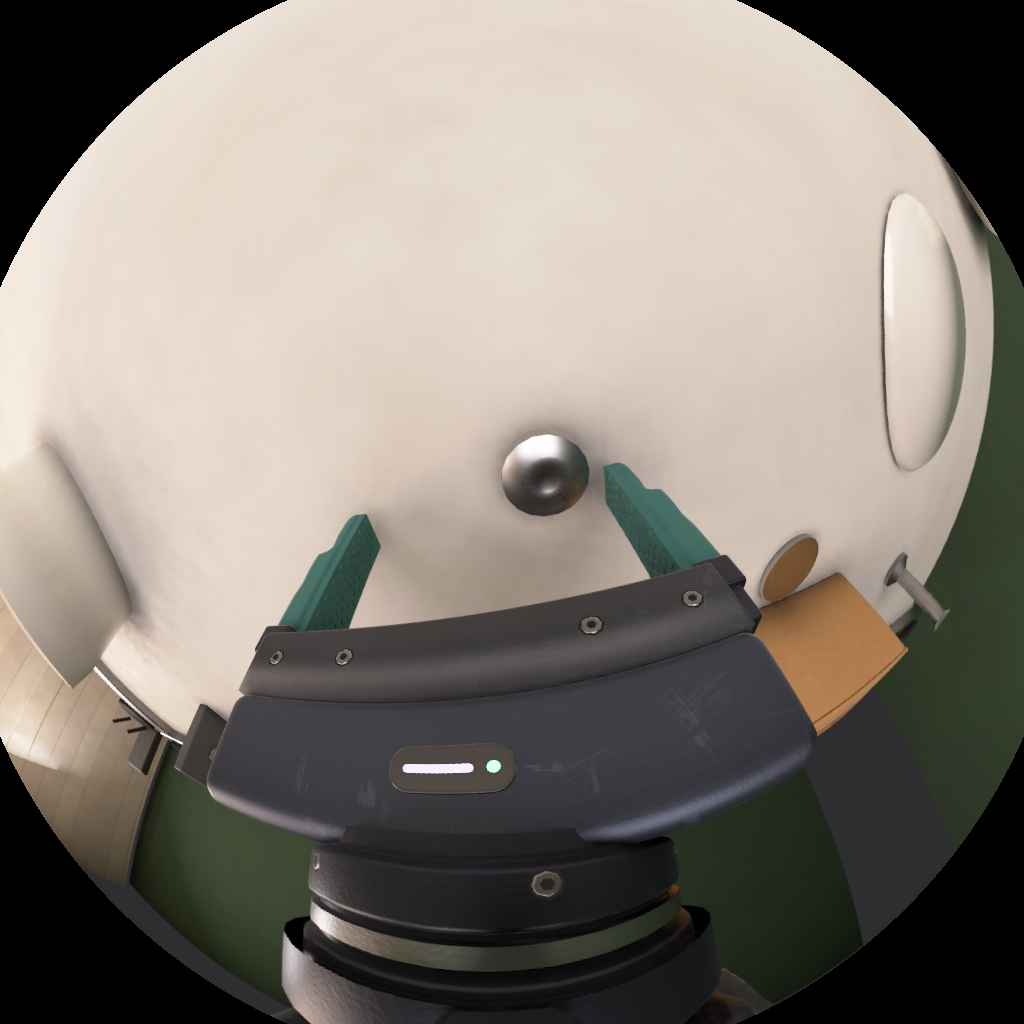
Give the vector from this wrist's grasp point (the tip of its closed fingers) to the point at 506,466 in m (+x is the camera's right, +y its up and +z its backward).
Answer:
(0.010, 0.018, 0.008)

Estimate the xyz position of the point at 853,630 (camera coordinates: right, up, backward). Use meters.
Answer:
(0.303, -0.105, -0.174)

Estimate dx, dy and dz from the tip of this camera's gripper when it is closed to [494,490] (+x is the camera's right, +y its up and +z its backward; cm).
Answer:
(0.4, 0.9, -1.3)

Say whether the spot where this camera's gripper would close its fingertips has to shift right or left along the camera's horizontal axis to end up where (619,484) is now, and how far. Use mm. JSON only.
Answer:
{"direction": "right", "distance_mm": 55}

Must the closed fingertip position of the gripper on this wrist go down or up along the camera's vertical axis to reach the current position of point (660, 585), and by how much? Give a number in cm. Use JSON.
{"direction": "down", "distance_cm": 1.7}

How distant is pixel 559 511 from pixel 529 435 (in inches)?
1.52

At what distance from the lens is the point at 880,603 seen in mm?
312

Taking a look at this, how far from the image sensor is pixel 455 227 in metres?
0.103

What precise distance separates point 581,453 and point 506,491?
3.7 centimetres

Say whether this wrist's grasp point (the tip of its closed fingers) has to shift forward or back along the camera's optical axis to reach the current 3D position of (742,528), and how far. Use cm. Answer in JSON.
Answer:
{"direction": "forward", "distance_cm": 3.8}

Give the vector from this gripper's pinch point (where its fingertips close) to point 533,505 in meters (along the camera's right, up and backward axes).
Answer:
(0.022, 0.001, 0.001)

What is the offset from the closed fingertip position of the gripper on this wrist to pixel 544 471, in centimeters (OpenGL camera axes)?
(2.6, 1.5, 1.0)

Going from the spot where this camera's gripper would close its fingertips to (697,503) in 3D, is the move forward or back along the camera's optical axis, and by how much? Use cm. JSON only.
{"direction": "forward", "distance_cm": 2.5}

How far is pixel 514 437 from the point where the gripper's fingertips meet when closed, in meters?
0.035

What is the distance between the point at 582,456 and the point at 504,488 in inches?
1.47

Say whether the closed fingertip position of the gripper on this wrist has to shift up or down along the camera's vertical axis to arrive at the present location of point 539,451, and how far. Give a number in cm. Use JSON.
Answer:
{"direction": "up", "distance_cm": 2.3}

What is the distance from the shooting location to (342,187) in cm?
8.4

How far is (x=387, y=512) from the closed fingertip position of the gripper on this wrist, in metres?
0.055

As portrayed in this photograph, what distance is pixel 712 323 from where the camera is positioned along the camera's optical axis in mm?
126

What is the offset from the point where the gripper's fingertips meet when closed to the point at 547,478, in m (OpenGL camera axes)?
(0.028, 0.013, 0.004)
